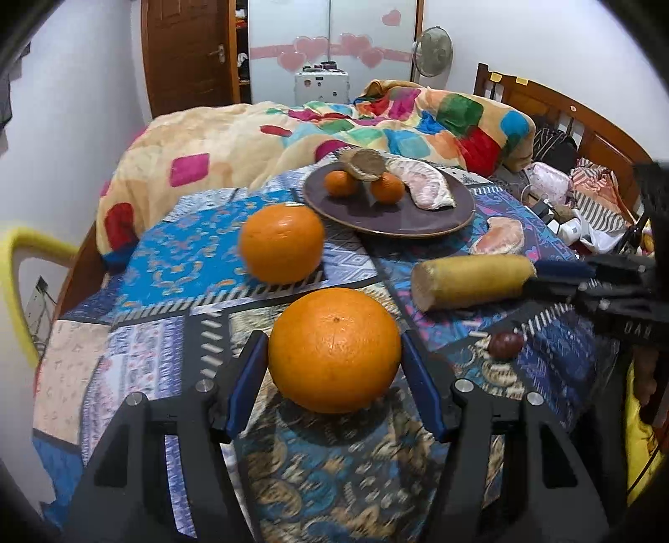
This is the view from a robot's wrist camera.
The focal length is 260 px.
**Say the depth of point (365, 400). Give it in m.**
0.097 meters

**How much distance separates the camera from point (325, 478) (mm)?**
98 millimeters

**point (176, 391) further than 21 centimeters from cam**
no

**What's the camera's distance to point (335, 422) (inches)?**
4.8 inches

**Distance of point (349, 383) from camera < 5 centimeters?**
no

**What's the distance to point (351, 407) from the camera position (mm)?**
97 millimeters

